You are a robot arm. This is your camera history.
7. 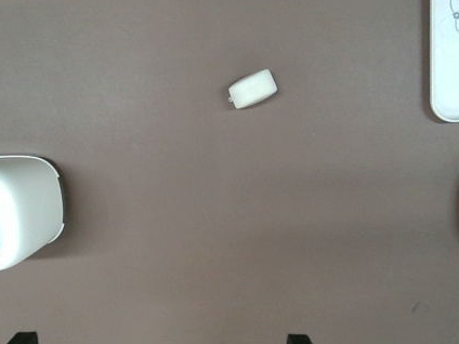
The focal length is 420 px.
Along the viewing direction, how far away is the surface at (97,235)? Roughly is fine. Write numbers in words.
sixty-three centimetres
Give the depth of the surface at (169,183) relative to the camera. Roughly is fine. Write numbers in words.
sixty-three centimetres
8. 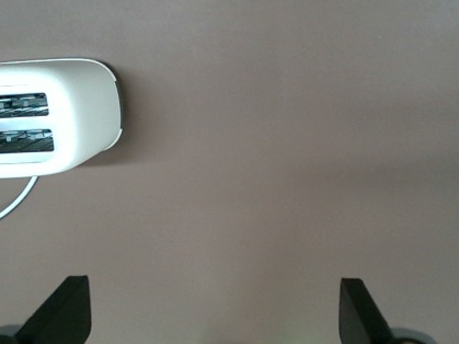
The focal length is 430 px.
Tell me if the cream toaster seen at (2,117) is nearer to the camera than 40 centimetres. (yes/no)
no
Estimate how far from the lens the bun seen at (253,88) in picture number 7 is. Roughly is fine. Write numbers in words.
fifty-nine centimetres
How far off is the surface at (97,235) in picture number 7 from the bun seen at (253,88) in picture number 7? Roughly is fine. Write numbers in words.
thirty-two centimetres
